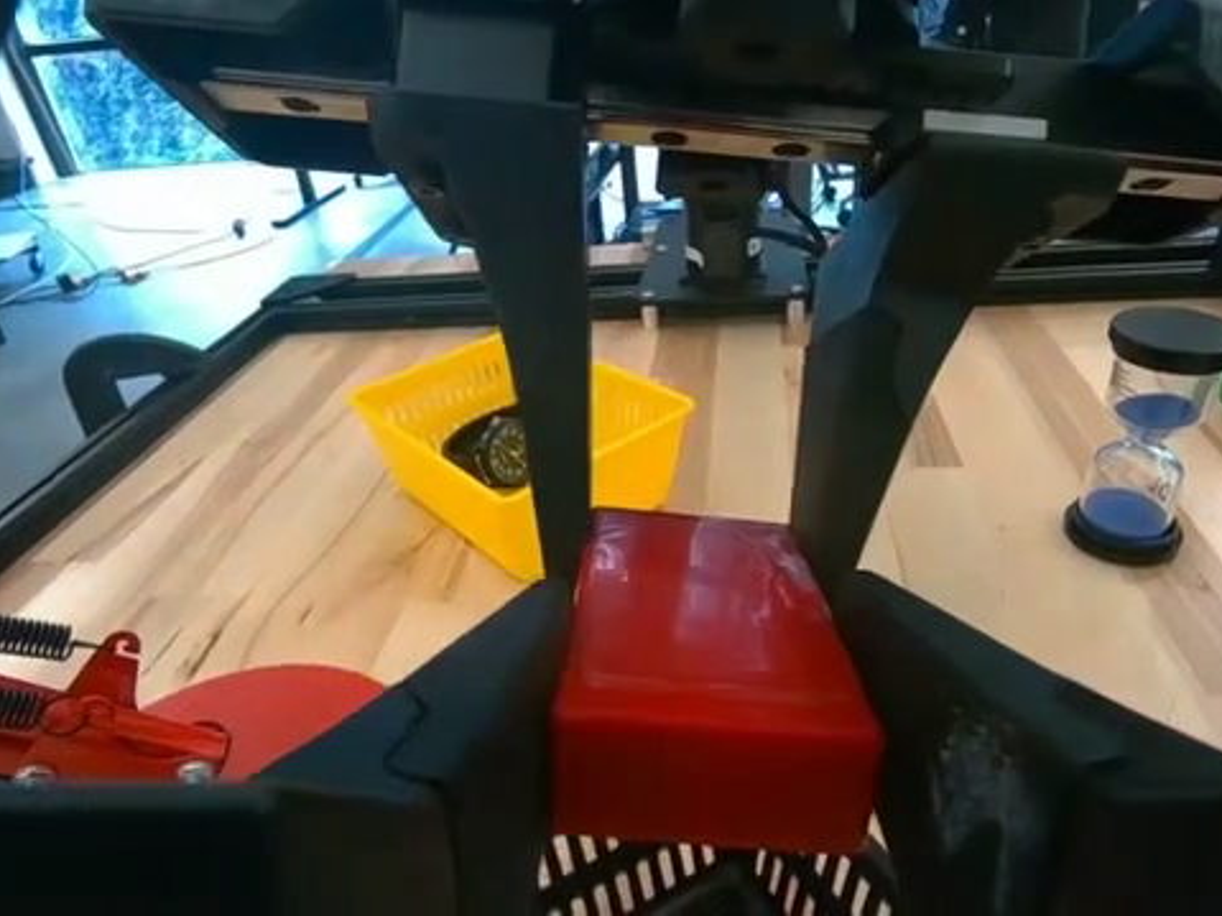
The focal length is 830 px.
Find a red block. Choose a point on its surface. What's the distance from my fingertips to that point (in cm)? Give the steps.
Where the fingertips would meet: at (709, 609), depth: about 11.0 cm
Red block: at (715, 725), depth: about 8.4 cm
Forward = object depth - fingertip depth = 8.4 - 11.0 = -2.6 cm
Right of the fingertips: about -0.2 cm
Down from the fingertips: about 0.8 cm
Distance = sqrt(forward^2 + right^2 + down^2) = sqrt((-2.6)^2 + (-0.2)^2 + 0.8^2) = 2.7 cm
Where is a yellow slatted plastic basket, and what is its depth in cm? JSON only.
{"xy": [427, 401], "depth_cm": 45.7}
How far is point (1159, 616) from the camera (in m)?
0.325
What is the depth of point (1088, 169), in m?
0.110
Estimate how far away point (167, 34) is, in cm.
10.9
